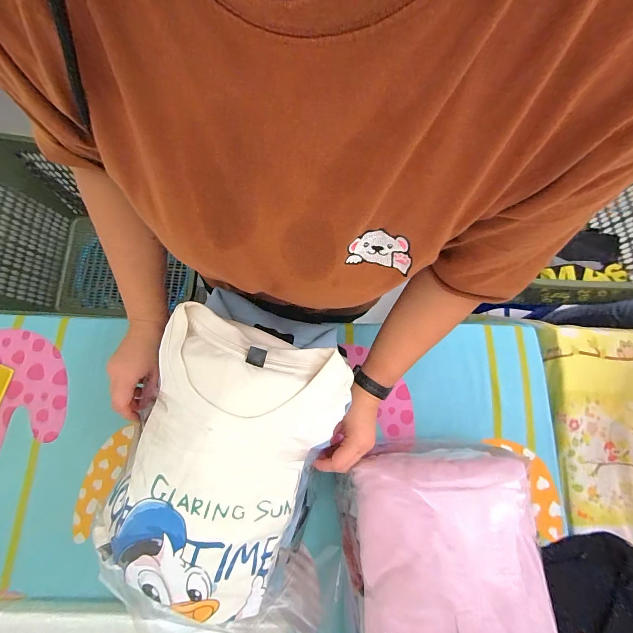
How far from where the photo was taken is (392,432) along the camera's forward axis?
21.58 inches

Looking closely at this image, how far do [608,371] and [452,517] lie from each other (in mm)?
452

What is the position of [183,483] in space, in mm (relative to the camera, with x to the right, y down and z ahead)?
(-131, 164, 310)

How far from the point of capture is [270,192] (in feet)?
0.707

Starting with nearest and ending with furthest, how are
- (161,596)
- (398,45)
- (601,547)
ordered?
1. (398,45)
2. (161,596)
3. (601,547)

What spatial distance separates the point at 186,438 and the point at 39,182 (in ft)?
3.206

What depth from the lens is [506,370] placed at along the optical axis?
583 millimetres

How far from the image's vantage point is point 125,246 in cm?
38.1

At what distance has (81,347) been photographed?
0.552m

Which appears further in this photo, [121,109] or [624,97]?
[121,109]

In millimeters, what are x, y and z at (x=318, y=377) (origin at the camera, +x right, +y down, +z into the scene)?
(2, 64, 333)

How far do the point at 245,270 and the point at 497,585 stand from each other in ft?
1.324

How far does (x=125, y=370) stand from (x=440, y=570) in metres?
0.403

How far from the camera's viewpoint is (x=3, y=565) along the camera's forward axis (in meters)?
0.473

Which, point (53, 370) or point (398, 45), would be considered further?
point (53, 370)

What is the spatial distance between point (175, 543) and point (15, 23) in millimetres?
406

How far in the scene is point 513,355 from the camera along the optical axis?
58.4cm

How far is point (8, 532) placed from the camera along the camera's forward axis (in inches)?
18.99

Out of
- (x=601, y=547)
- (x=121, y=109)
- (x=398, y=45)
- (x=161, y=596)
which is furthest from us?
(x=601, y=547)

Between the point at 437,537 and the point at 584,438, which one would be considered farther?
the point at 584,438

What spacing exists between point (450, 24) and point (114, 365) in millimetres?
434

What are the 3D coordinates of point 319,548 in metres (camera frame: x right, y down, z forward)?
(0.004, 0.334, 0.465)

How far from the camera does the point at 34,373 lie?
521 mm
